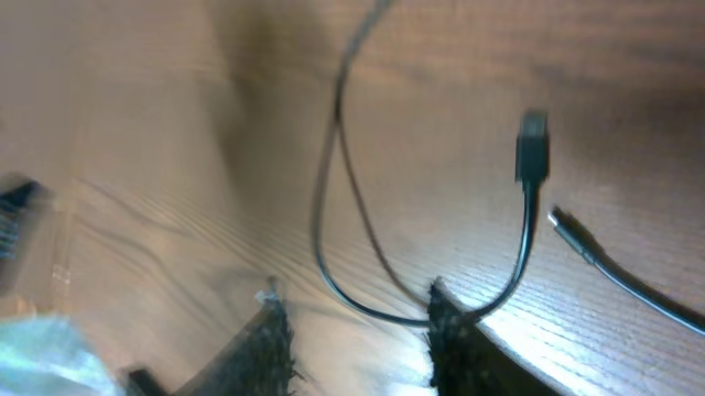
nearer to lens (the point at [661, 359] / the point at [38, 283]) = The point at [661, 359]
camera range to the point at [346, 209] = 28.3 centimeters
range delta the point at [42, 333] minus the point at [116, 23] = 10.2 centimeters
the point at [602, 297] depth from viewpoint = 18.2 centimeters
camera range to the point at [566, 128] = 19.5 centimeters
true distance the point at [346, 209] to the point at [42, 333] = 76.0 centimeters
